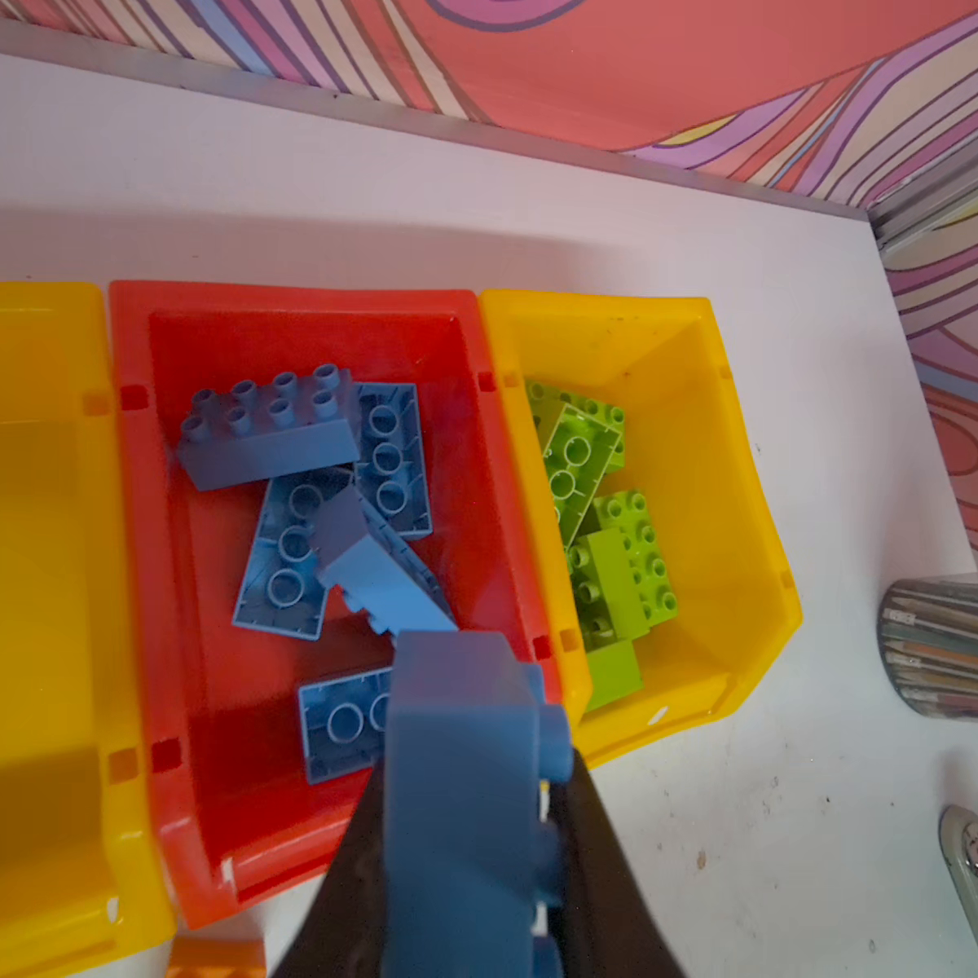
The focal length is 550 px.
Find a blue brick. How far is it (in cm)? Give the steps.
Position in the image: (279, 429)
Edges: (259, 385), (276, 476)
Size in the image = sqrt((276 - 259)^2 + (476 - 385)^2) = 93 px
Physical size: about 3.4 cm
Distance from the camera = focal length * physical size / size in the image = 550 * 3.4 / 93 = 20.1 cm
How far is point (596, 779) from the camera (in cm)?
26.5
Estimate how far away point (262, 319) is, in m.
0.178
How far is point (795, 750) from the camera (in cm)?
31.4
